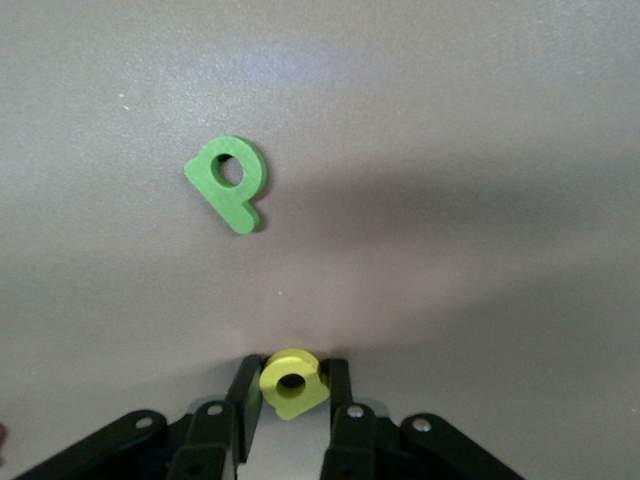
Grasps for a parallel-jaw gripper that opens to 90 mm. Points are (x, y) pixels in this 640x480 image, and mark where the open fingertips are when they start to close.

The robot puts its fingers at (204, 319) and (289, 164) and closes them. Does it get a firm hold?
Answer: No

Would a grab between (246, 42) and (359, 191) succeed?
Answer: No

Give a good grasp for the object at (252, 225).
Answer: [[193, 221], [290, 137]]

